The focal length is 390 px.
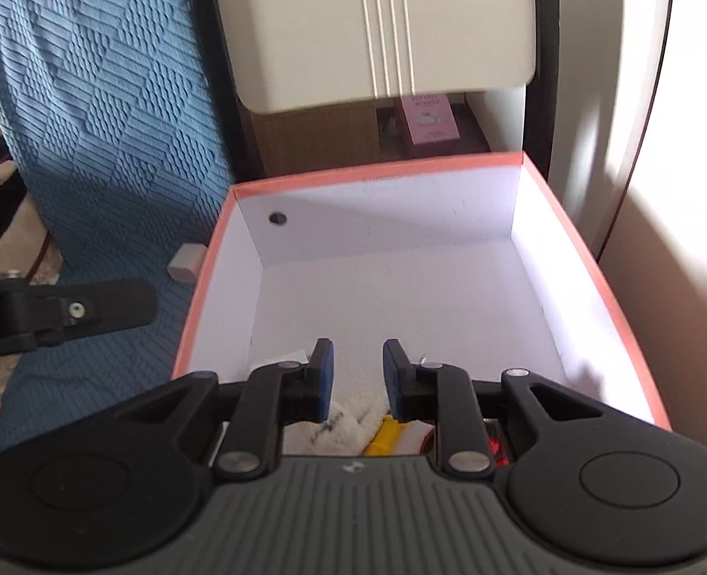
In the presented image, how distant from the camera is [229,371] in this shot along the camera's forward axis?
33.2 cm

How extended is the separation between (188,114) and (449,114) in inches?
40.87

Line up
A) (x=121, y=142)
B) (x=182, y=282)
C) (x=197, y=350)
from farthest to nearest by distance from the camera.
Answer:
(x=182, y=282) > (x=121, y=142) > (x=197, y=350)

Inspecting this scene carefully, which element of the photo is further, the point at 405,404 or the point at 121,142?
the point at 121,142

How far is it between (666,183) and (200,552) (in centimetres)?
47.0

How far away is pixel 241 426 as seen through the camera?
0.07m

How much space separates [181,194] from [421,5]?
1.128 feet

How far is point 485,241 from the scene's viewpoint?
444mm

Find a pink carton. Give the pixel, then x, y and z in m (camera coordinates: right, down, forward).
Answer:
(429,125), at (0.246, -0.521, 1.174)

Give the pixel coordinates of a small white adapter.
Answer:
(186,262)

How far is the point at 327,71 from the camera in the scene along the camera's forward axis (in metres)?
0.33

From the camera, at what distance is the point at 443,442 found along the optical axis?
6.4cm

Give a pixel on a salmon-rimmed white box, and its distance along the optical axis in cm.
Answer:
(559, 280), 31.5 cm

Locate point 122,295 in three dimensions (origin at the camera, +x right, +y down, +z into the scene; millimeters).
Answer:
(-84, 5, 126)

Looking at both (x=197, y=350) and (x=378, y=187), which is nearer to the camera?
(x=197, y=350)

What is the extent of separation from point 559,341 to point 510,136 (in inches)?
30.31

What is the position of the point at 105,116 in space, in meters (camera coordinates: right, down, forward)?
(-0.290, -0.191, 0.356)

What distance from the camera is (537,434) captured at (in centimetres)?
6.3

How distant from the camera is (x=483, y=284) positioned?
1.336 ft

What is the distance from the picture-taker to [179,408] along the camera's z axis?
0.07 m

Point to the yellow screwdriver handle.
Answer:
(386, 438)
